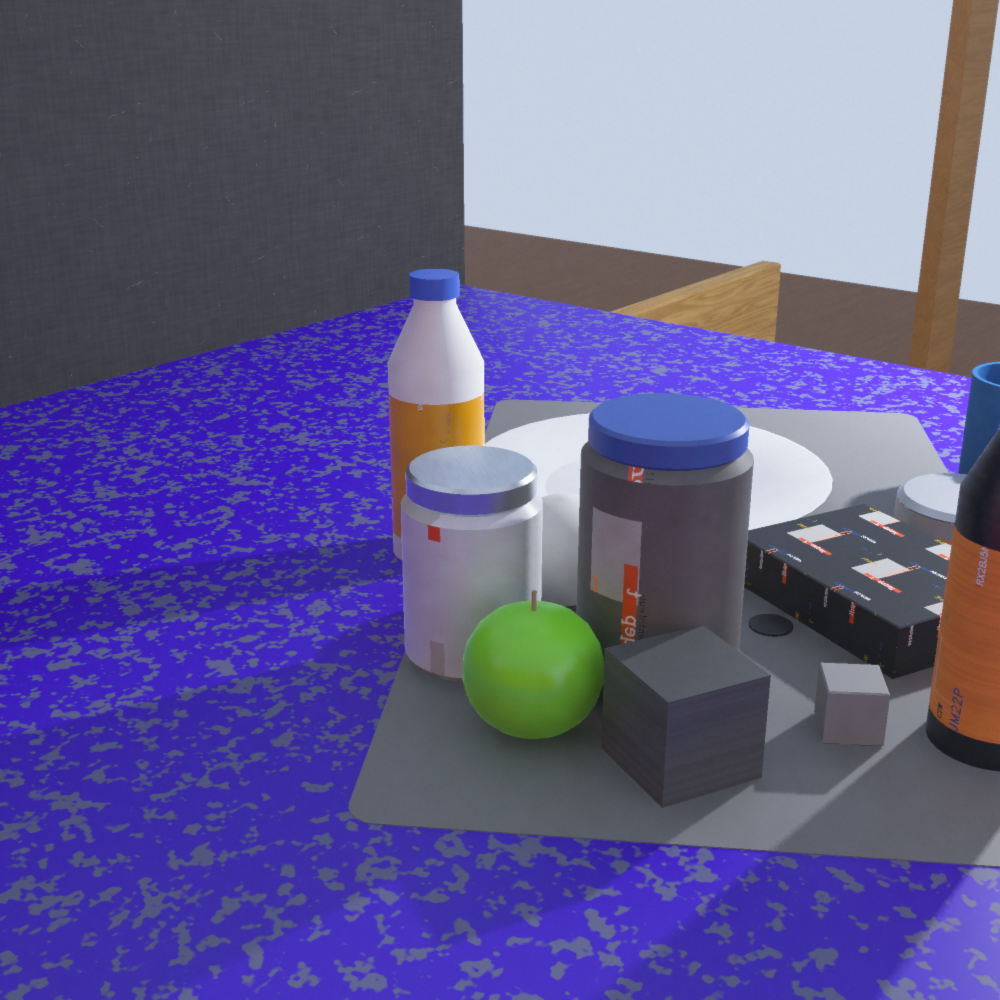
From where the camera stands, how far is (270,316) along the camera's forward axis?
1.355 m

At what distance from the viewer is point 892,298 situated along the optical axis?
17.205 ft

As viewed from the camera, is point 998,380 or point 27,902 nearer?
point 27,902

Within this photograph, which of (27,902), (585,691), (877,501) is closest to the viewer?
(27,902)

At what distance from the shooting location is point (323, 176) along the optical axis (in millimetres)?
1367

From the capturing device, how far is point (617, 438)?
2.038 ft

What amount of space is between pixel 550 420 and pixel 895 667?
412 mm

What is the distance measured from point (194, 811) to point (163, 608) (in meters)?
0.212

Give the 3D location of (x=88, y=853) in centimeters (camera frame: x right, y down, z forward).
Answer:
(-17.6, 15.2, 56.5)

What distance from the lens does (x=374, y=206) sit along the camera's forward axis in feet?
4.714

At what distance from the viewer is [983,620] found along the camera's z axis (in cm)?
60.1

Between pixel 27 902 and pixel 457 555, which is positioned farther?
pixel 457 555

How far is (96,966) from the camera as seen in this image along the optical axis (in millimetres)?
501

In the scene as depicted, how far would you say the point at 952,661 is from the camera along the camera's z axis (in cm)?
62.1

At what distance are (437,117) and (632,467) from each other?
3.164ft

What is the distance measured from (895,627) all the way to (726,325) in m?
1.866

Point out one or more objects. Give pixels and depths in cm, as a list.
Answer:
- cube (851, 704): 63.5 cm

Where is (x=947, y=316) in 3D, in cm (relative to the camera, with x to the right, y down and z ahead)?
(104.6, -42.9, 308.0)
